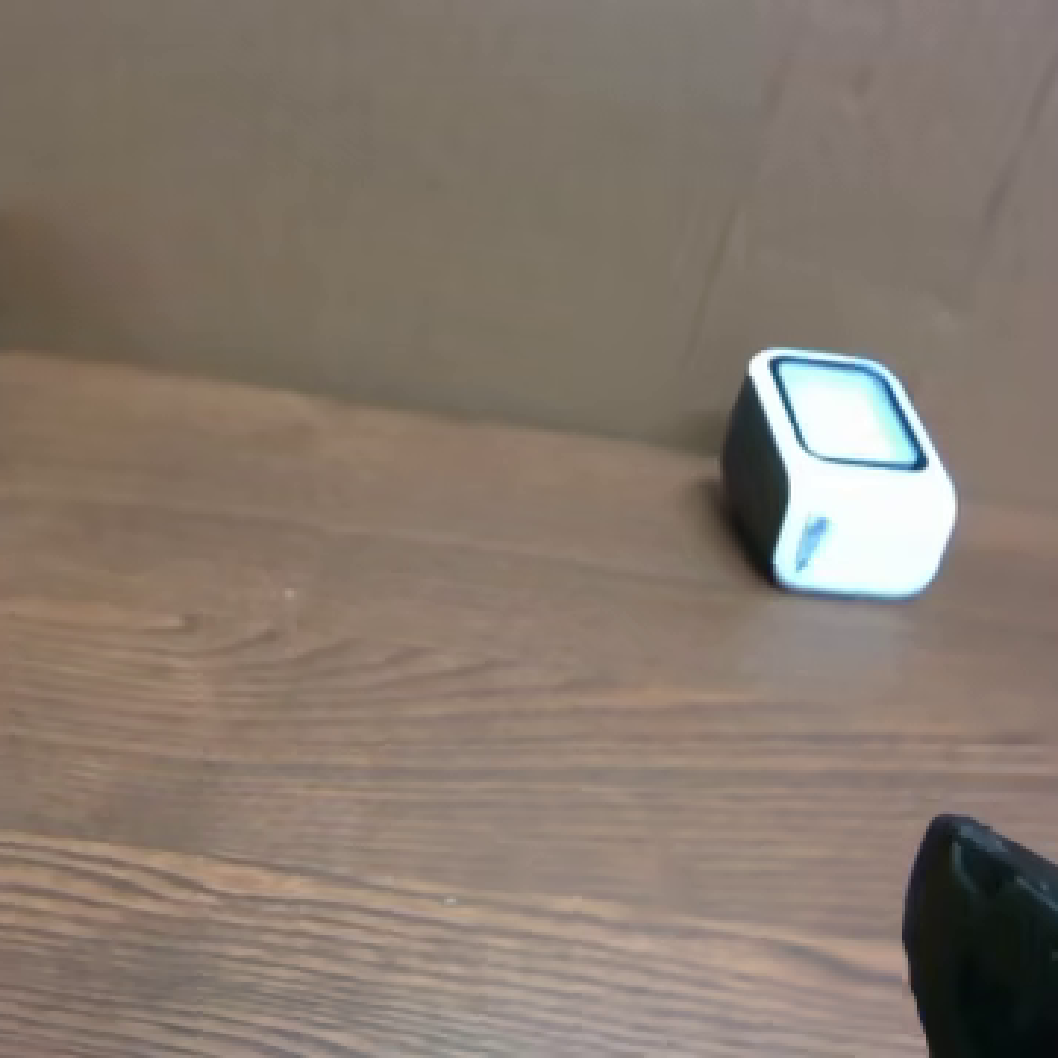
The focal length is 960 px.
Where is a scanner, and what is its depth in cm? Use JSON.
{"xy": [841, 474], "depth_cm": 46.6}
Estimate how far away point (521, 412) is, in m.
0.631
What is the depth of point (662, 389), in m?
0.615
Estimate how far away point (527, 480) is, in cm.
55.5
